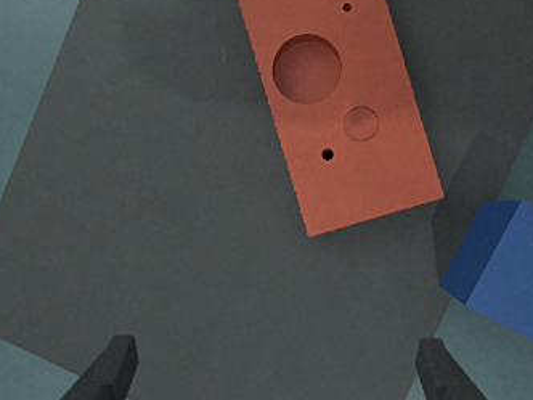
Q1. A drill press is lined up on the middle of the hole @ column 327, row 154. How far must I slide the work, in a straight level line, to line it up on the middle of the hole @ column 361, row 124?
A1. About 1.0 in.

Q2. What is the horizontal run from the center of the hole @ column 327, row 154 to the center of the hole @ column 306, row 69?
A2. About 2.0 in.

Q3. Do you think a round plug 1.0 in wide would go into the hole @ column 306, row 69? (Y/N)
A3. Y.

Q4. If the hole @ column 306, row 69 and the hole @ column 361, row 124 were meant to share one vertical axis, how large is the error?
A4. About 1.8 in.

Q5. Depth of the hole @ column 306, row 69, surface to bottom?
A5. About 0.5 in.

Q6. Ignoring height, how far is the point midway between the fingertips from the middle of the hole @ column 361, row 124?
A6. About 3.7 in.

